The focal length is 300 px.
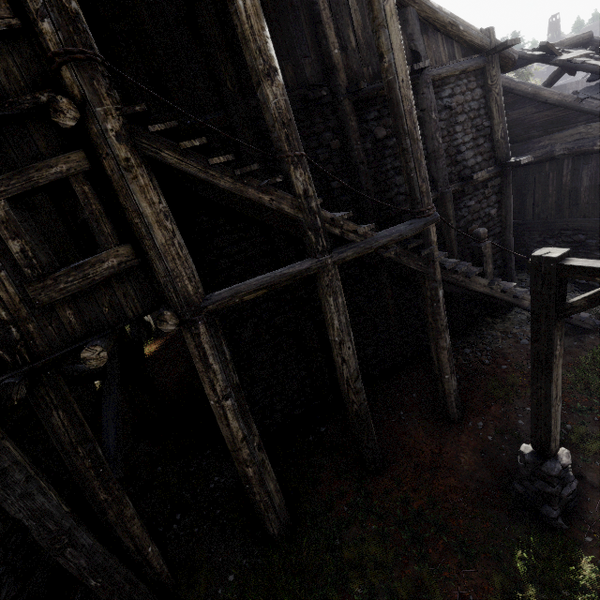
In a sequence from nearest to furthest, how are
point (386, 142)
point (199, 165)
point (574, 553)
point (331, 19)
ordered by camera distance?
point (199, 165) → point (574, 553) → point (331, 19) → point (386, 142)

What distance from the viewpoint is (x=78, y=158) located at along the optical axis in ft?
12.4

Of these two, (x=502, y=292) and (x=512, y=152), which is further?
(x=512, y=152)

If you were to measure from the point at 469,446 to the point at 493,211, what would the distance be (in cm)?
688

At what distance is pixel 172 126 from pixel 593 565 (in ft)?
28.3

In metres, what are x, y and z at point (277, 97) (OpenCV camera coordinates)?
(-0.32, -2.91, 4.30)

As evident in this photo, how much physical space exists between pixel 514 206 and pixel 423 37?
7.86 metres

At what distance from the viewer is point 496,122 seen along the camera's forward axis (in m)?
8.54

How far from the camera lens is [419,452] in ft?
22.9

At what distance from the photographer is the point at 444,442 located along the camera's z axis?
23.2 feet

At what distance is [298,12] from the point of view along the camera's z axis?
618cm

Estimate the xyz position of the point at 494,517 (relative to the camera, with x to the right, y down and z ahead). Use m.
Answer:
(3.55, 3.98, 5.48)

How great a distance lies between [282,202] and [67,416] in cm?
447

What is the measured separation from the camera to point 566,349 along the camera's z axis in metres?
8.66

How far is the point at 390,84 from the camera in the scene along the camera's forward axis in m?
5.05

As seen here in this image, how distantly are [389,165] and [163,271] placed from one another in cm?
632

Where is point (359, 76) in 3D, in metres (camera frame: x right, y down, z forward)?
(1.39, -5.20, 6.98)

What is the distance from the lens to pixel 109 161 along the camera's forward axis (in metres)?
3.77

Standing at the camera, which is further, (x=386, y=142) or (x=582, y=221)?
(x=582, y=221)

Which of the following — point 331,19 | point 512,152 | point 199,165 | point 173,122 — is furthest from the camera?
point 512,152

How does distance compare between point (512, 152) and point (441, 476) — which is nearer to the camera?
point (441, 476)

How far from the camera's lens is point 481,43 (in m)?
7.82

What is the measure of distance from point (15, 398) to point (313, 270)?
14.4 ft
